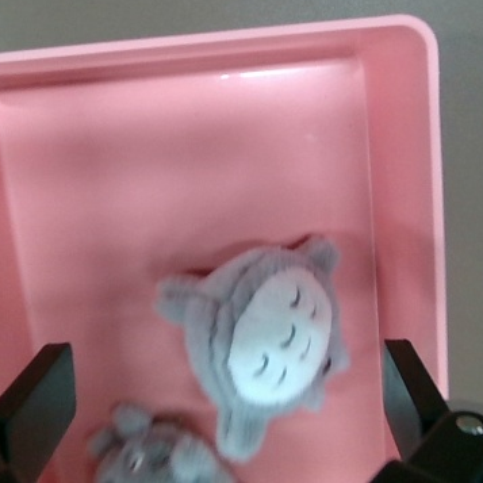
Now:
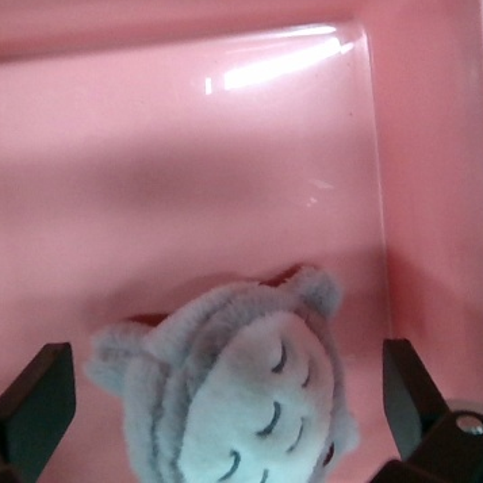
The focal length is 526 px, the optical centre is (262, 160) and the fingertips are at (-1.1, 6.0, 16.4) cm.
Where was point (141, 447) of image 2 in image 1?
[202, 353]
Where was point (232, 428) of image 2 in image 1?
[263, 340]
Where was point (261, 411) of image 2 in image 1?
[283, 331]
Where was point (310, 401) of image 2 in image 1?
[315, 326]
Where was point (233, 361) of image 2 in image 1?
[264, 298]
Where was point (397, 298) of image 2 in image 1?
[380, 261]
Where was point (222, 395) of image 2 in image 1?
[257, 320]
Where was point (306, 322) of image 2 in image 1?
[314, 275]
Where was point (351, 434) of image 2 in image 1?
[343, 356]
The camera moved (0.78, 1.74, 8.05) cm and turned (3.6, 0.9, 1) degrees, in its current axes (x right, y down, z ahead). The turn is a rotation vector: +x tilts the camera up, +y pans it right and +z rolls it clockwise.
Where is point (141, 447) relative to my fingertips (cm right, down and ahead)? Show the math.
In image 1: (202, 353)
Lens distortion: small
With the camera's turn undone = (202, 353) rotated by (-3.6, -0.9, -1) degrees = (196, 393)
Shift in x = 196 - 141 = 55 px
Pixels from centre = 196 - 262 = -66 px
Depth = (focal length · move right - pixels from centre · move ahead) / shift = (526 · 0.78 - (-66) · 8.05) / 55 = (410.28 - (-531.3)) / 55 = 941.58 / 55 = 17.1 cm
Right of the camera = (x - centre x) · depth / focal length = (141 - 262) · 17.1 / 526 = -3.9 cm
Down from the camera = (y - centre y) · depth / focal length = (447 - 160) · 17.1 / 526 = 9.3 cm
Offset = (right, down, depth) - fingertips = (-3.9, 9.3, 17.1) - (-1.1, 6.0, 16.4) = (-2.8, 3.3, 0.7) cm
If I closed now, would that point be between the fingertips? no
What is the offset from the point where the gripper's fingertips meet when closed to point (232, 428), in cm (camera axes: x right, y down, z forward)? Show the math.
In image 1: (263, 340)
Lens distortion: small
With the camera's turn undone = (263, 340) rotated by (-3.6, -0.9, -1) degrees = (258, 378)
Shift in y = 378 - 428 = -50 px
Pixels from centre = 378 - 160 = 218 px
Depth = (focal length · move down - pixels from centre · move ahead) / shift = (526 · 1.74 - 218 · 8.05) / (-50) = (915.24 - 1754.9) / (-50) = -839.66 / (-50) = 16.8 cm
Right of the camera = (x - centre x) · depth / focal length = (232 - 262) · 16.8 / 526 = -1.0 cm
Down from the camera = (y - centre y) · depth / focal length = (428 - 160) · 16.8 / 526 = 8.6 cm
Offset = (right, down, depth) - fingertips = (-1.0, 8.6, 16.8) - (-1.1, 6.0, 16.4) = (0.1, 2.6, 0.4) cm
If I closed now, would that point be between the fingertips? no
